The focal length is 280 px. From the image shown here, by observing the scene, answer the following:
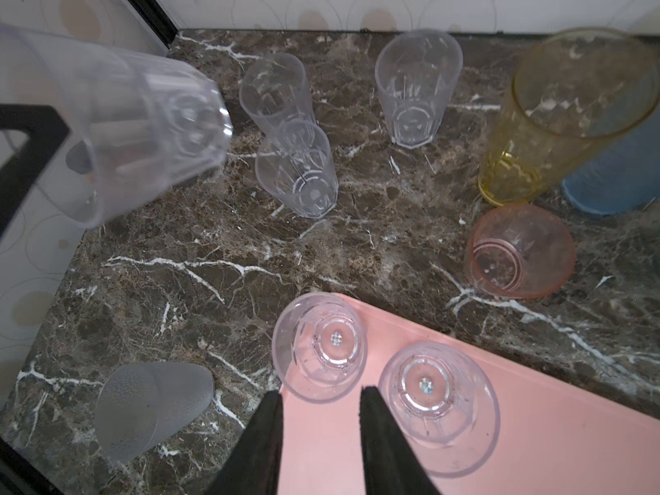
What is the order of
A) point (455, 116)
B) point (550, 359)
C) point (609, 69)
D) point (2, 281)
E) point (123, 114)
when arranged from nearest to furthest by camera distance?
point (123, 114) → point (609, 69) → point (550, 359) → point (455, 116) → point (2, 281)

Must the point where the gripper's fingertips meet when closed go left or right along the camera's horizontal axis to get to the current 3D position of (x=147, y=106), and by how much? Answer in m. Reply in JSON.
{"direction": "left", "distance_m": 0.089}

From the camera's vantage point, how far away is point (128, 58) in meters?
0.136

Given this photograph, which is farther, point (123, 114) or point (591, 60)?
point (591, 60)

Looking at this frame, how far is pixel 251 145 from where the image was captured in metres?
0.419

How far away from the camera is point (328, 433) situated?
29.8cm

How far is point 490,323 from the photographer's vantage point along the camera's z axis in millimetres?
291

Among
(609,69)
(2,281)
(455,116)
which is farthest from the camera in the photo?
(2,281)

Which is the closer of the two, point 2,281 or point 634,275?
point 634,275

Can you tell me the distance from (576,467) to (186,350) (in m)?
0.423

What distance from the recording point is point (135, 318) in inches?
15.49

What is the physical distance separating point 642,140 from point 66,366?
2.255 feet

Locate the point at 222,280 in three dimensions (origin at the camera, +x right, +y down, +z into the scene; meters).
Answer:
(-0.147, 0.042, 0.375)

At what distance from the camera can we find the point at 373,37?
0.414 metres

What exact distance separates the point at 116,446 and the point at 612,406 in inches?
17.32

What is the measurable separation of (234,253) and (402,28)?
0.407 meters

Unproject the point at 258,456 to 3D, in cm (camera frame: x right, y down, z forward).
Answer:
(-1.7, 4.6, 6.5)

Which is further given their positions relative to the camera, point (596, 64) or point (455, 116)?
point (455, 116)

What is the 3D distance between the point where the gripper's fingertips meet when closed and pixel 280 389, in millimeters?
255

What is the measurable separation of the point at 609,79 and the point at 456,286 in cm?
19.4

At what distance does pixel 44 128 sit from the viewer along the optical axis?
0.481ft

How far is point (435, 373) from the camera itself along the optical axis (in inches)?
11.30

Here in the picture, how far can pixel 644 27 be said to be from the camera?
340 millimetres

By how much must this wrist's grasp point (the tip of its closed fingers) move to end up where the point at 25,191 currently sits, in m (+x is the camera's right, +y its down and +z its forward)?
(-0.156, -0.077, 0.046)

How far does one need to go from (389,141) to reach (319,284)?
197 mm

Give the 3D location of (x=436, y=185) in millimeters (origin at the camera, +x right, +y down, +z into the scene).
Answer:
(128, -70, 338)

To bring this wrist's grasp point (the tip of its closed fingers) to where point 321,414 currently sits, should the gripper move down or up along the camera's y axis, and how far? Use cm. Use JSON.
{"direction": "down", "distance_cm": 12.1}
